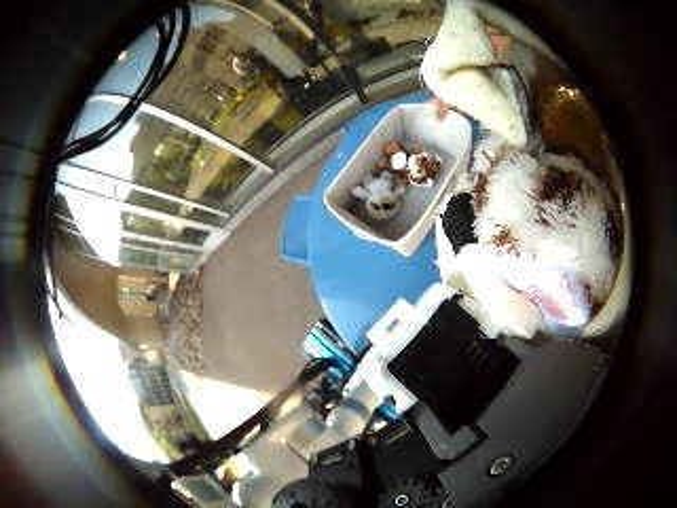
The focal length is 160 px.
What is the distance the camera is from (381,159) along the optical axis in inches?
17.09

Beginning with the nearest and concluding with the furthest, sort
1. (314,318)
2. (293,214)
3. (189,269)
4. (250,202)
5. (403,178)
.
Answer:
(403,178) < (293,214) < (314,318) < (250,202) < (189,269)

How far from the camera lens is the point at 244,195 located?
198.7 cm

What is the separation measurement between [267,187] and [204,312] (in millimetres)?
3275

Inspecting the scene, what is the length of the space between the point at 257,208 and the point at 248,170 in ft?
2.092

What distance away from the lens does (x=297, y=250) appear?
1.062 meters

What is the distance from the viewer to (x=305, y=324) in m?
1.491

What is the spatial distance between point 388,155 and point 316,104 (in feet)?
4.789

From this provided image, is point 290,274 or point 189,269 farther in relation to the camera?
point 189,269

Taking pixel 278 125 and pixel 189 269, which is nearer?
pixel 278 125

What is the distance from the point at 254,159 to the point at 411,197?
1782 millimetres

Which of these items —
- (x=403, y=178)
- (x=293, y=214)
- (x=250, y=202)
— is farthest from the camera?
(x=250, y=202)

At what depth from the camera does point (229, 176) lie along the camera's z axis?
1.692m

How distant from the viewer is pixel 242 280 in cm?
213.7

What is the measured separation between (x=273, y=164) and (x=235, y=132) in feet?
1.956

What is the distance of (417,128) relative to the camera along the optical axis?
38.3 cm

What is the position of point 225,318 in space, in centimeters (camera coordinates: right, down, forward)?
(-193.8, 118.7, 230.9)

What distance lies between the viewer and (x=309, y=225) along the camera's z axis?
23.72 inches

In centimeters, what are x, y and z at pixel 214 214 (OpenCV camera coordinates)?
(-202.6, -58.3, 223.5)

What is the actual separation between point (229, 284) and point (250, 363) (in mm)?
1283

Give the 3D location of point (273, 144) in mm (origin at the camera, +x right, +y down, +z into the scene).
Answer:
(-714, -1185, 1548)

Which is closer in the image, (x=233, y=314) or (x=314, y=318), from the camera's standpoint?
(x=314, y=318)

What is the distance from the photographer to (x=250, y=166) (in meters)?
1.676
